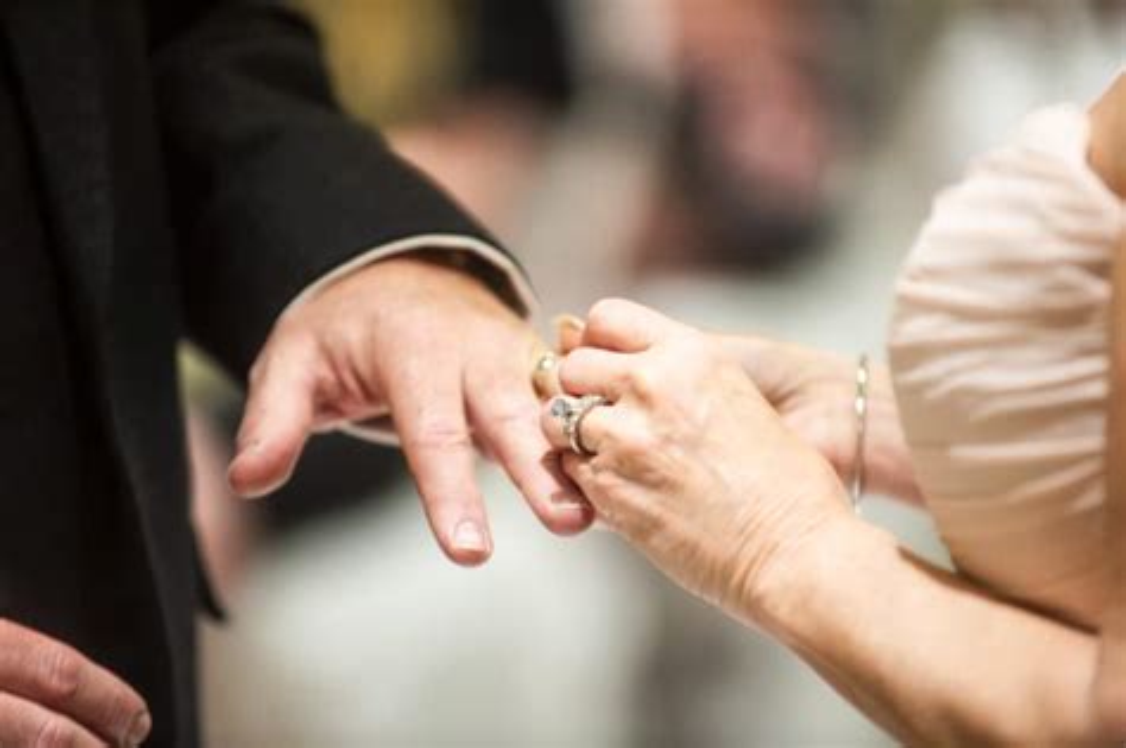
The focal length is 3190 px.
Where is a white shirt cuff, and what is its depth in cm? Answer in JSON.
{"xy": [402, 248], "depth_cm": 116.6}
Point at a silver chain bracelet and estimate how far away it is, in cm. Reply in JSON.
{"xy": [858, 430], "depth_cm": 114.6}
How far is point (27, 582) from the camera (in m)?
1.10
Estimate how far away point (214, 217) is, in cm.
120.2
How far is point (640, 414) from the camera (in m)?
1.07
